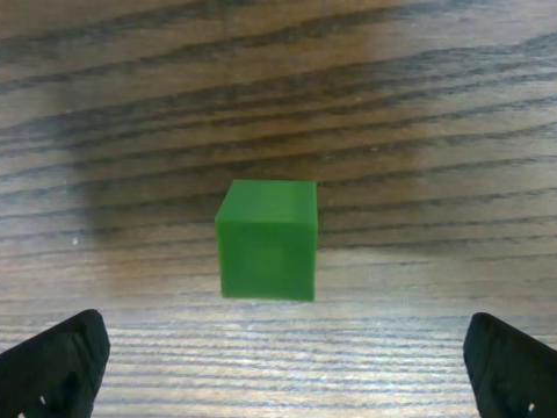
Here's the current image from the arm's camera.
What's the distance from my viewpoint to point 504,328, in inches?
Answer:
It's roughly 3.3 inches from the lens.
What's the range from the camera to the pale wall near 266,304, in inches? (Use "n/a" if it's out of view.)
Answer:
n/a
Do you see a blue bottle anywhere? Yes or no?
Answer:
No.
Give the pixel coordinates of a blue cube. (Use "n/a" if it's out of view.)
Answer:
n/a
How far into the scene is the green cube, counting from the camera, in inches? (Use "n/a" if it's out of view.)
Answer:
Looks like 3.8 inches.
What's the z-distance of point 21,55 from the camera, in inches?
Answer:
The camera is 4.2 inches from point 21,55.
Point to the wooden table, then give the depth in inches. (Use "n/a" if it's out of view.)
Answer:
498,138, 4.2 inches
